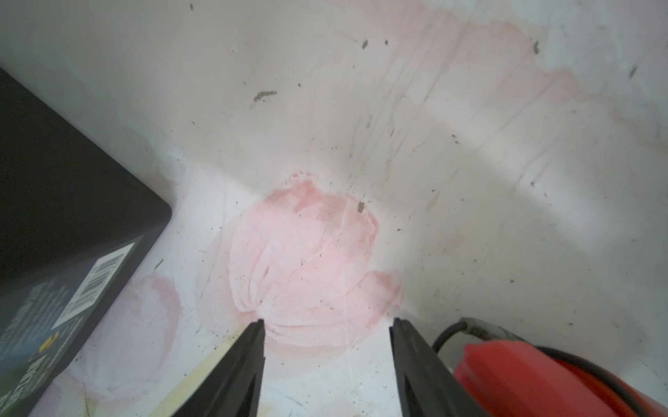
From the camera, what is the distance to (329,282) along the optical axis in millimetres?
153

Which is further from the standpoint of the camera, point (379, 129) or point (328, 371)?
point (328, 371)

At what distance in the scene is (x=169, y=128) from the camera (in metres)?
0.139

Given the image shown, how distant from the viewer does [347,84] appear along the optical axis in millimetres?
135

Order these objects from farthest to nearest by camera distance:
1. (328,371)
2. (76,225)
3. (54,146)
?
(328,371) > (54,146) > (76,225)

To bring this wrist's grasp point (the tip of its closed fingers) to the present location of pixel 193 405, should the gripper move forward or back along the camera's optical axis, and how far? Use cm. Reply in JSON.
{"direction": "back", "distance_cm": 3.7}

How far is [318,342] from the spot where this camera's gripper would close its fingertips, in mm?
75

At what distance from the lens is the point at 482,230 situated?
0.484ft

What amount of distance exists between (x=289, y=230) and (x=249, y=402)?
0.273 feet

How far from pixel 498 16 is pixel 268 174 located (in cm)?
15.5

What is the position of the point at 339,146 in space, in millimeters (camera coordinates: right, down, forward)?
(5, -32, 140)

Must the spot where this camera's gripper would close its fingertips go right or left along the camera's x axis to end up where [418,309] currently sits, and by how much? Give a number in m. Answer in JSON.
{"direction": "right", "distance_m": 0.059}

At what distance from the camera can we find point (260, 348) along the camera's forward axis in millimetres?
90

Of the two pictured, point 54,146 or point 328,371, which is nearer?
point 54,146

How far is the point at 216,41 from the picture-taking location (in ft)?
0.433

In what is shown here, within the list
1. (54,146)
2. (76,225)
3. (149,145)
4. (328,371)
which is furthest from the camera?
(328,371)

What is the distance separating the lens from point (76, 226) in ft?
0.295

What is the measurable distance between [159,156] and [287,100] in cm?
8.4

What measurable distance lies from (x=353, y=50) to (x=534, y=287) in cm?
18.1

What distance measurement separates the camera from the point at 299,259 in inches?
5.94

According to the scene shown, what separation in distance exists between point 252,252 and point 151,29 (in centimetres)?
13.2

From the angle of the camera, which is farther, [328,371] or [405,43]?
[328,371]

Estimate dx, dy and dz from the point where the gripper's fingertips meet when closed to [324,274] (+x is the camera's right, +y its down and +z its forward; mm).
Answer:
(-4, -7, 57)

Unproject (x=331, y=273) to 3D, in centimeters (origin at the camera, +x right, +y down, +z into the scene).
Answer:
(0.1, 4.3, 15.2)

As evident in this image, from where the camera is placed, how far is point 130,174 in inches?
5.37

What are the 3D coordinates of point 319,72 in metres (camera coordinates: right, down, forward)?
(-0.006, -0.070, 0.134)

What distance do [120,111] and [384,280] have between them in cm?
18.7
